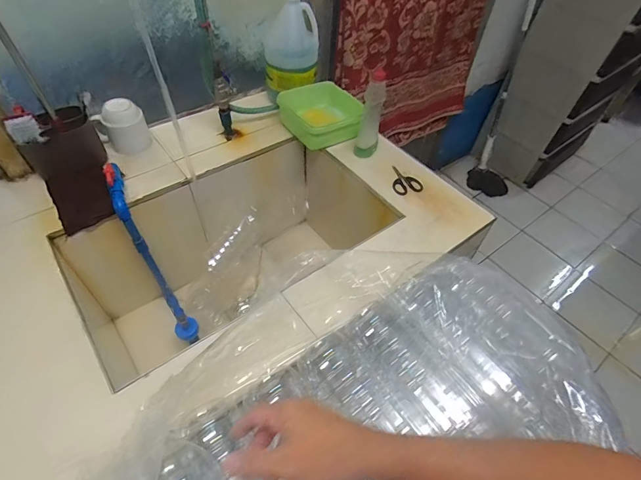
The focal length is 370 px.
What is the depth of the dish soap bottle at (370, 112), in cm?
94.4
